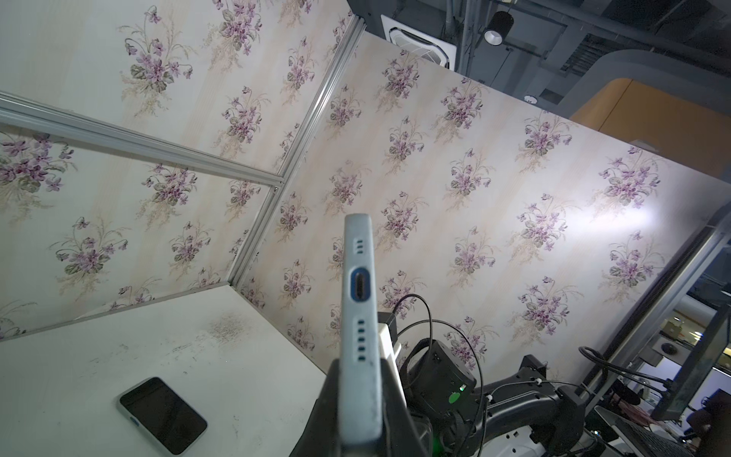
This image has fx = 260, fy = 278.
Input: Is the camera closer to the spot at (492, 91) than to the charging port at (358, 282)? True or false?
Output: False.
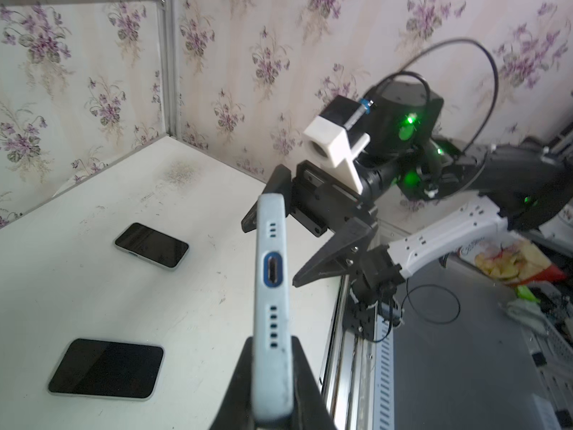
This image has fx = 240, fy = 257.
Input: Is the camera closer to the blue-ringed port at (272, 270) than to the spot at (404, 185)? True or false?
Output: True.
